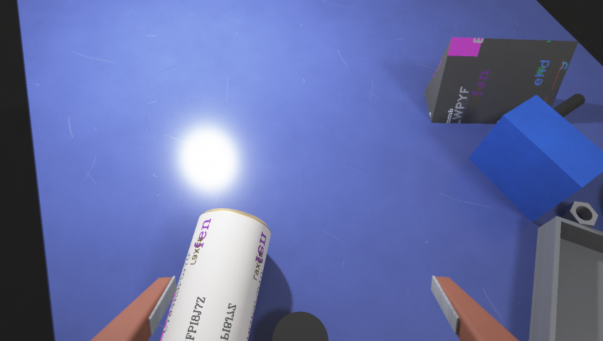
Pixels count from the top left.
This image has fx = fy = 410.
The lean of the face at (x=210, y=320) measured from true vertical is 79 deg.
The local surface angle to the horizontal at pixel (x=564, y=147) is 0 deg.
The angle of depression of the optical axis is 60 deg.
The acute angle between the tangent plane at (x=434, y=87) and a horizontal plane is 90 deg.
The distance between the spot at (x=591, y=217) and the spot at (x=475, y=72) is 19.4 cm.
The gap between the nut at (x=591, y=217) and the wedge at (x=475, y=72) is 11.0 cm.
